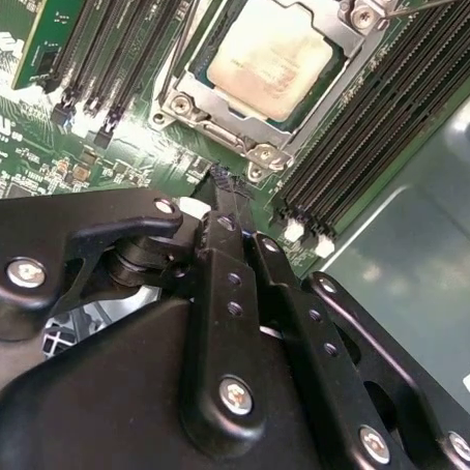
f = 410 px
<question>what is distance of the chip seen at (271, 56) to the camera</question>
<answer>172 mm</answer>
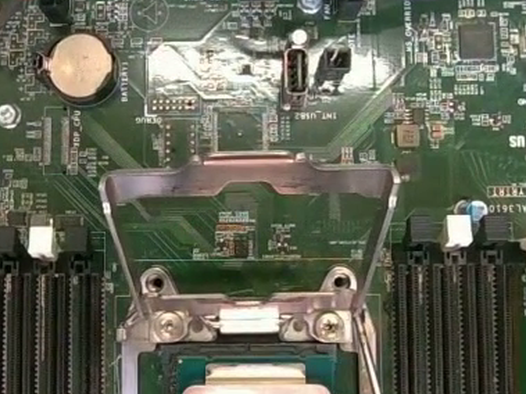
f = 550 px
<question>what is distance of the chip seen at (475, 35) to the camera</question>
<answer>170 mm</answer>
